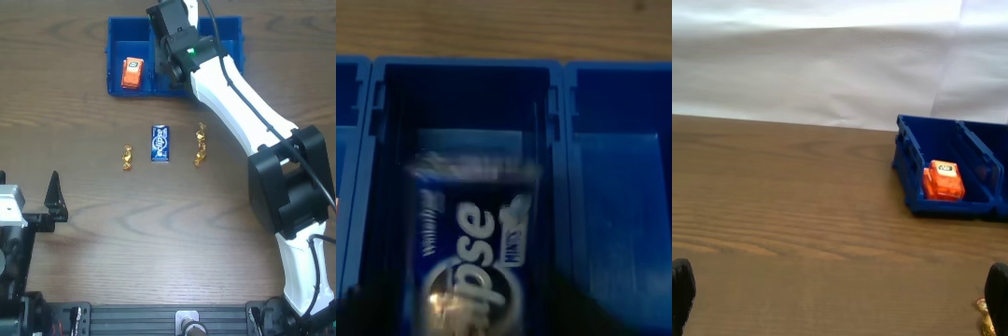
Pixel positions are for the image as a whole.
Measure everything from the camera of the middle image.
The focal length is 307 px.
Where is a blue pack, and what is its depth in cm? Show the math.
Location: (470, 252)
Opposite edges: (413, 244), (527, 246)
Span in pixels = sqrt((527 - 413)^2 + (246 - 244)^2) = 114 px
Physical span: about 3.0 cm
Distance = focal length * physical span / span in pixels = 307 * 3.0 / 114 = 8.1 cm
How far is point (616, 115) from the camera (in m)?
0.204
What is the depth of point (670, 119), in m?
0.206
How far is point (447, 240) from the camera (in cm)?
8.1
